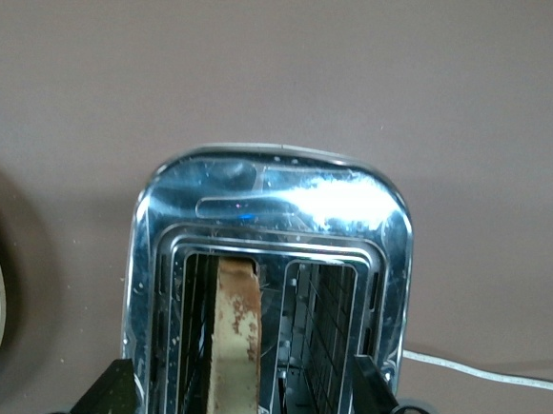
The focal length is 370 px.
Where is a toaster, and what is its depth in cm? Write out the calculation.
Pixel: (321, 226)
Opposite edges: (124, 299), (406, 302)
Span in the image = √((406 − 124)² + (302 − 299)²) = 282 px
Actual span ≈ 14.8 cm
Distance from the camera = focal length × actual span / span in the image = 370 × 14.8 / 282 = 19.4 cm
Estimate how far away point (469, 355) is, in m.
0.389
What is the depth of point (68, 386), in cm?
38.3
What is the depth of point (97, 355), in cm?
37.9
